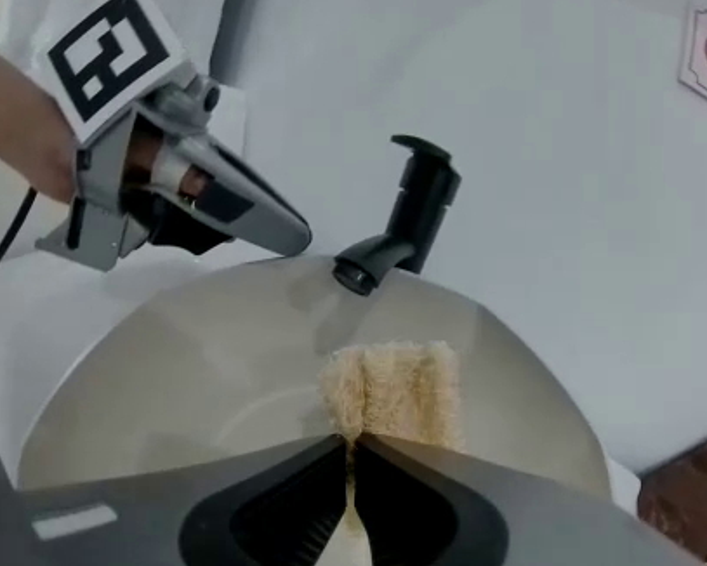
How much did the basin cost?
The photo can't show what the basin cost, so I can't tell.
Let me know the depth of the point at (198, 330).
0.163 m
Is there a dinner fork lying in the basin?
No
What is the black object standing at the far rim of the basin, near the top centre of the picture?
A faucet
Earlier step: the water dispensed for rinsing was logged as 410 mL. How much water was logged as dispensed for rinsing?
410 mL
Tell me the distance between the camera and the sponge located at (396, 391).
0.113 m
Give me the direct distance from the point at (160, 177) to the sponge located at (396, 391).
0.166 m
